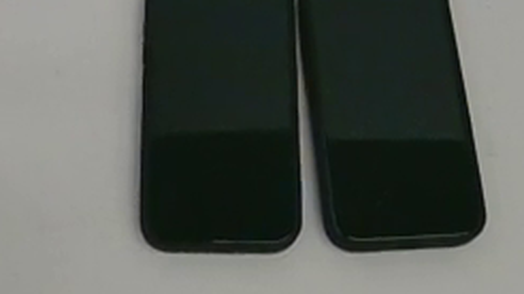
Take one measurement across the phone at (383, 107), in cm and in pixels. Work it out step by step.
Real size ≈ 7.6 cm
Edge pixels: (312, 116), (464, 97)
Apparent size = sqrt((464 - 312)^2 + (116 - 97)^2) = 153 px
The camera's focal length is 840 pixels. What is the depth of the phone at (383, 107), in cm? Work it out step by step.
Distance = focal length * real size / apparent size = 840 * 7.6 / 153 = 41.7 cm
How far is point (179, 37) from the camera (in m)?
0.414
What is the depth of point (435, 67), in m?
0.413
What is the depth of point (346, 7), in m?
0.421
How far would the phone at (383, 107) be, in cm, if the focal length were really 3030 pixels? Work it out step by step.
Distance = focal length * real size / apparent size = 3030 * 7.6 / 153 = 150.5 cm
